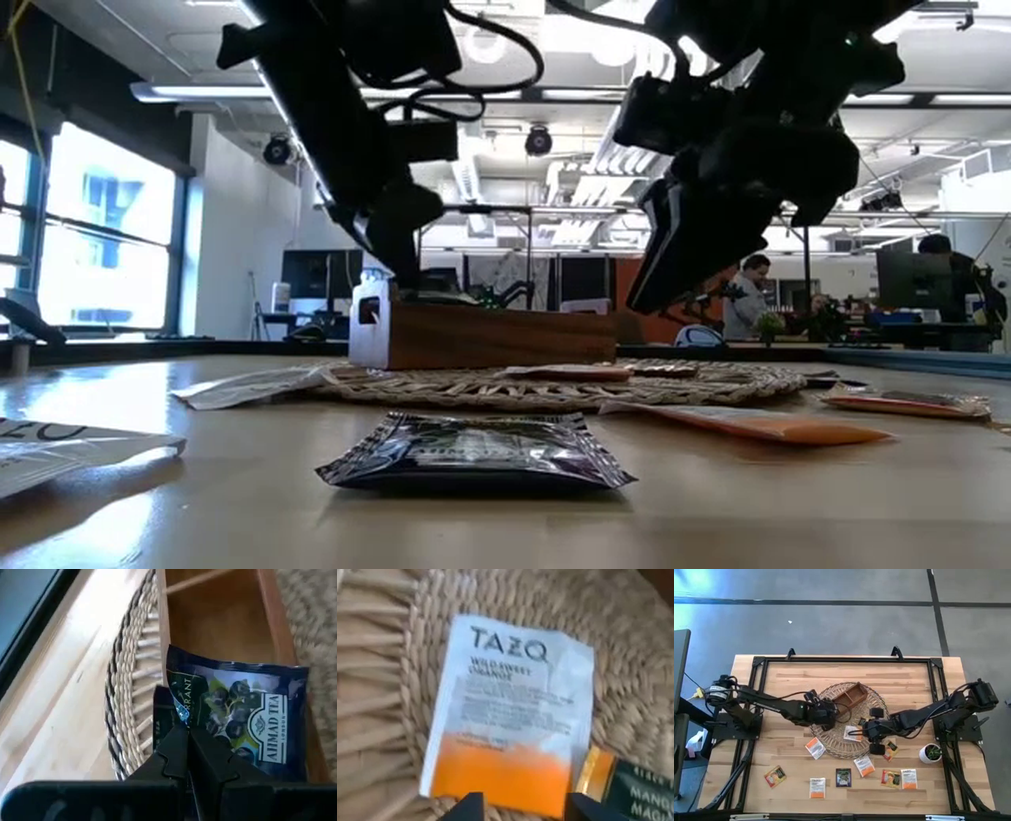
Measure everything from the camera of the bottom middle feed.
How far should the jaws open to grab the white-and-orange Tazo sachet located at (509, 715)?
=> 2.6in.
Estimate how far from the lens the white-and-orange Tazo sachet located at (509, 715) is.
=> 6.2in.
